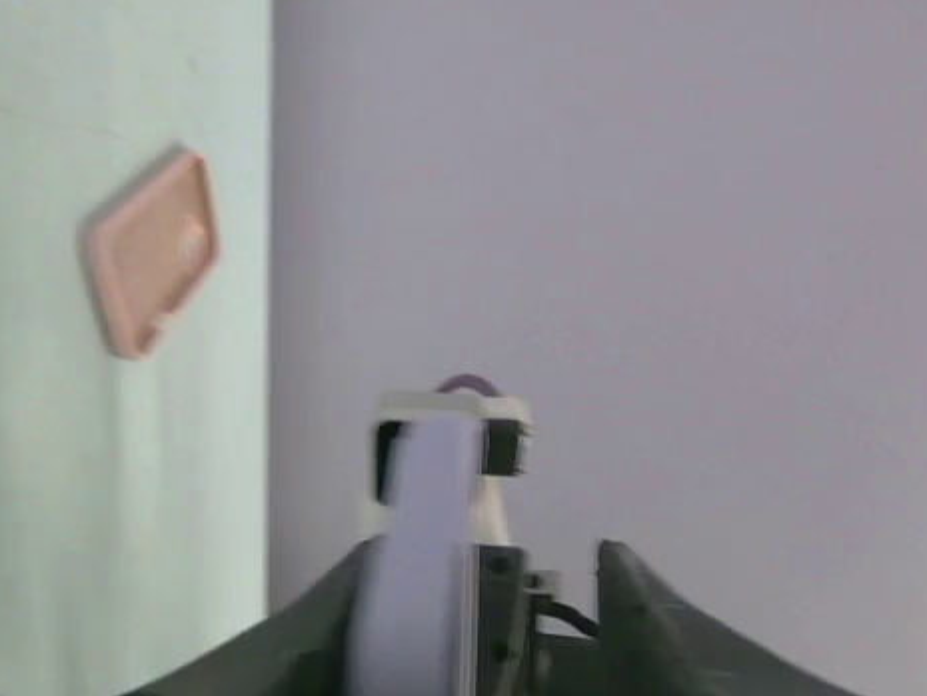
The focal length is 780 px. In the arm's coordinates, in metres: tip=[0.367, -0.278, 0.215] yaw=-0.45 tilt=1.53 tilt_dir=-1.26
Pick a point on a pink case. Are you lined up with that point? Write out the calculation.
Pink case: at (156, 247)
Going straight down, the gripper lands: left of the picture
Gap right in the picture: about 0.099 m
Gap up in the picture: about -0.318 m
Picture right, in the arm's axes = (cos(yaw), sin(yaw)) = (cos(-0.45), sin(-0.45)) = (0.900, -0.435)
Picture up, in the arm's axes = (-sin(yaw), cos(yaw)) = (0.435, 0.900)
Move = gap right * picture right + gap up * picture up = 0.099 * (0.900, -0.435) + (-0.318) * (0.435, 0.900) = (-0.049, -0.329) m
Goal = tip + move = (0.367, -0.278) + (-0.049, -0.329) = (0.318, -0.607) m
Length of the move = sqrt((-0.049)^2 + (-0.329)^2) = 0.333 m
Lined up (within 0.02 m)? 0.333 >= 0.02, so no
